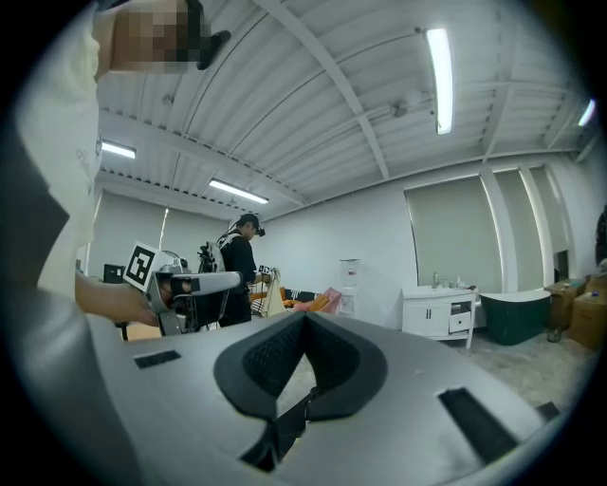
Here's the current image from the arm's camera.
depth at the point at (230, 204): 4.00 metres
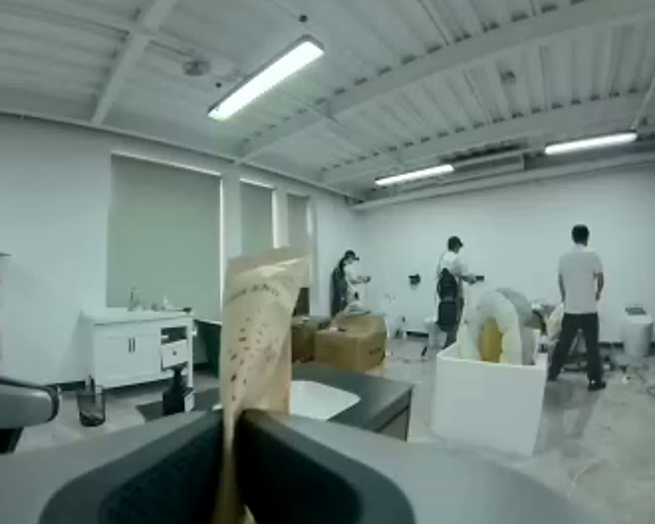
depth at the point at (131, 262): 2.83 metres
